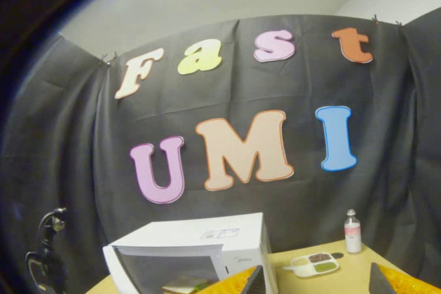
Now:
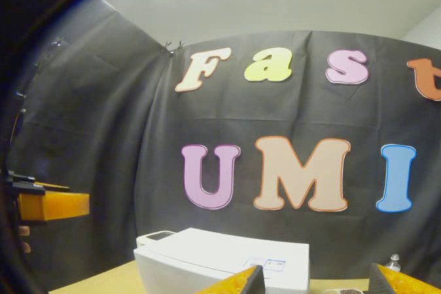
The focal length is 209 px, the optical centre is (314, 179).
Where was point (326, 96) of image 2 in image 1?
[257, 74]
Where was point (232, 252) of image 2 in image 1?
[191, 232]
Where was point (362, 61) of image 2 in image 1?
[288, 39]
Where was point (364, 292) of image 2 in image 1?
[332, 255]
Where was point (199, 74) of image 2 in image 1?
[135, 78]
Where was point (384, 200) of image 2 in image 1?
[328, 159]
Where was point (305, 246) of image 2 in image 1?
[258, 214]
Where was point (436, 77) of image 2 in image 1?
[361, 42]
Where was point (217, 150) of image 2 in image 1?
[162, 145]
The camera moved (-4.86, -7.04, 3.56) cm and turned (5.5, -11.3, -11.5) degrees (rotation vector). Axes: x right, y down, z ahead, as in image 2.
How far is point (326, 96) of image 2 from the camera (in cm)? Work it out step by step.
Match in image 1: (257, 74)
Lens distortion: too large to triangulate
Depth by eye ≈ 83.1 cm
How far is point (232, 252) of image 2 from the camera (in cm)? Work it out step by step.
Match in image 1: (191, 232)
Lens distortion: too large to triangulate
Depth by eye ≈ 49.6 cm
